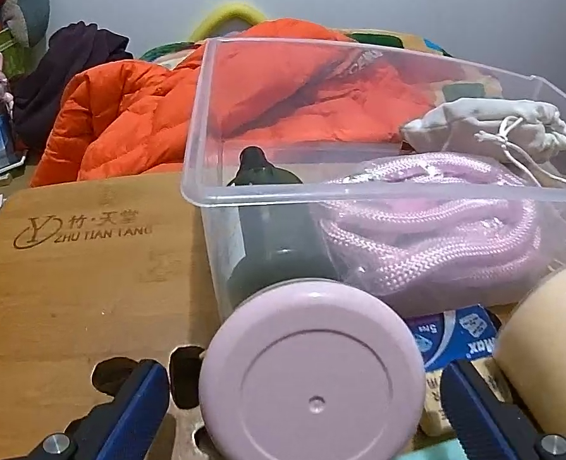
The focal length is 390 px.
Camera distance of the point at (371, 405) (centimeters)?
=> 9.0 cm
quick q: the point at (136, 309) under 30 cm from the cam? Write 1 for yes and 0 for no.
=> 1
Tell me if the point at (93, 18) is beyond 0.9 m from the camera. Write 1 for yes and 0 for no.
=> 1
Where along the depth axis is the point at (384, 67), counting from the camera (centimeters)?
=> 23.1 cm
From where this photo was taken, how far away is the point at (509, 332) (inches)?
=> 4.9 in
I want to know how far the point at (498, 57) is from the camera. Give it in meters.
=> 1.688 m
